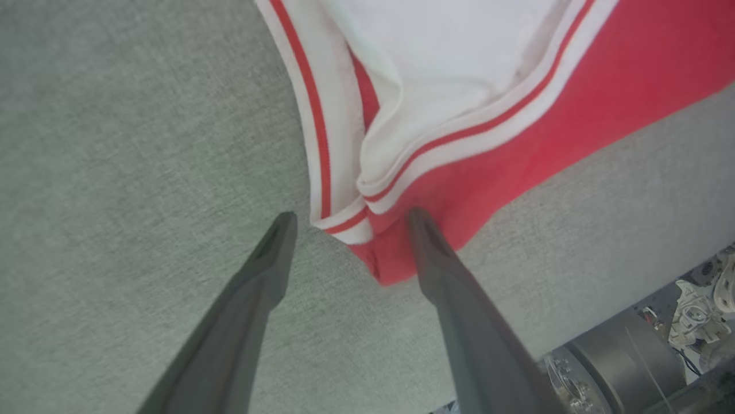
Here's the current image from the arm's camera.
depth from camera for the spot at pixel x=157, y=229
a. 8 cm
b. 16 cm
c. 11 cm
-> c.
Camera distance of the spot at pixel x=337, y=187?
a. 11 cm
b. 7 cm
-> a.
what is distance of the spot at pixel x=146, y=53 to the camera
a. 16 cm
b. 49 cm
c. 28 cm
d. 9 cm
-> d.
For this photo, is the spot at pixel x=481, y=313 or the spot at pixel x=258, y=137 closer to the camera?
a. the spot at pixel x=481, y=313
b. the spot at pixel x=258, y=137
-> a.
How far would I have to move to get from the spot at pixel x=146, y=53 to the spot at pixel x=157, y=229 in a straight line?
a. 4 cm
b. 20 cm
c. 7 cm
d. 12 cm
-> c.
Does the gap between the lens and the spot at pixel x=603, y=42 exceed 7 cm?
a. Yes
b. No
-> a.
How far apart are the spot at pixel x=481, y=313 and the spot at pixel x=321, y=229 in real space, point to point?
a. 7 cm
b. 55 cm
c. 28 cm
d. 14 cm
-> a.
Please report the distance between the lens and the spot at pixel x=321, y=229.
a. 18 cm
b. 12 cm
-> b.
